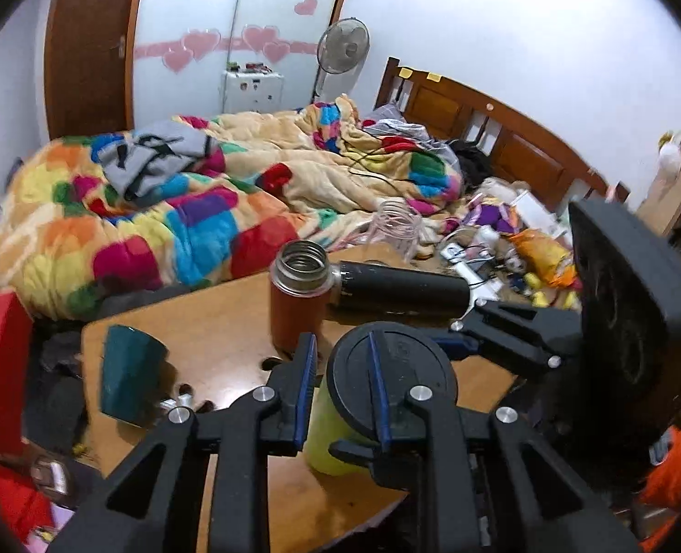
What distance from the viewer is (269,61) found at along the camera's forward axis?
1595 millimetres

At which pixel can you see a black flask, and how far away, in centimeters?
(399, 290), 34.6 centimeters

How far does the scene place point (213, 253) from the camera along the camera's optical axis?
0.49 metres

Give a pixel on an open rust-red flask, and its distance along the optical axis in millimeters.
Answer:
(298,301), 245 millimeters

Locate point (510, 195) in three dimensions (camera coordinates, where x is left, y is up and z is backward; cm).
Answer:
(-69.8, 32.8, -97.2)

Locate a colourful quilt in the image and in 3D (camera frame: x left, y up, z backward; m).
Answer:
(183, 212), at (0.307, 0.124, -0.482)

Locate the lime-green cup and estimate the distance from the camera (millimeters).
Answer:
(326, 437), 141 millimeters

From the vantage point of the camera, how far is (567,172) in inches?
32.70

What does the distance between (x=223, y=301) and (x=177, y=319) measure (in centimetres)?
6.6

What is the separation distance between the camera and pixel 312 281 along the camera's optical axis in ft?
0.78

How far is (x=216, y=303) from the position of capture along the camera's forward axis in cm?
33.9

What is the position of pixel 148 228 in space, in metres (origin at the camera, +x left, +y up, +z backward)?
(0.361, 0.088, -0.434)

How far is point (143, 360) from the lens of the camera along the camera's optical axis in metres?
0.20

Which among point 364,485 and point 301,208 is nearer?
point 364,485

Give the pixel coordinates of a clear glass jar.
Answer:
[397, 230]

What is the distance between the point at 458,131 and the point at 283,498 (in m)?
1.52

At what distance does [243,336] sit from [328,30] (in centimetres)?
176.9

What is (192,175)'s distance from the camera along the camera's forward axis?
1.947 ft

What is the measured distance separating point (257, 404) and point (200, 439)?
0.02m

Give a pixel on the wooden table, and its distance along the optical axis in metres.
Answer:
[216,322], 0.320 metres

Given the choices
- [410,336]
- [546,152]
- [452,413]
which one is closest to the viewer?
[452,413]

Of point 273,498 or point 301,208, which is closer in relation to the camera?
point 273,498

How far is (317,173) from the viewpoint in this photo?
26.30 inches
